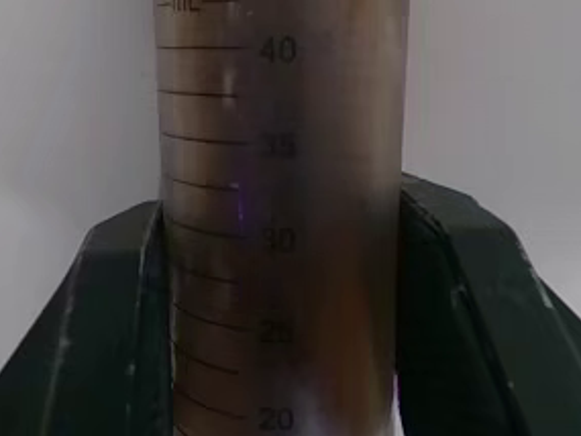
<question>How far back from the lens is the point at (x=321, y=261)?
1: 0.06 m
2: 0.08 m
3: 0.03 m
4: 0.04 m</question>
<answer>2</answer>
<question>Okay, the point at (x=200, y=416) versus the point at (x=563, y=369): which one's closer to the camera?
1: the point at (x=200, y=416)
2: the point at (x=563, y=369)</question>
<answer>2</answer>
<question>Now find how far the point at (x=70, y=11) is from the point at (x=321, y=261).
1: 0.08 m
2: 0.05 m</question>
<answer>2</answer>
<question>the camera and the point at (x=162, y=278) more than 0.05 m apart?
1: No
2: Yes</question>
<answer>2</answer>
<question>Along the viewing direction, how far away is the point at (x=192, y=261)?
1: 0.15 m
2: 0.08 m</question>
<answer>2</answer>
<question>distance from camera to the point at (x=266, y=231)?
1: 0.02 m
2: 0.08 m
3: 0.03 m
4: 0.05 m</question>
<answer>2</answer>
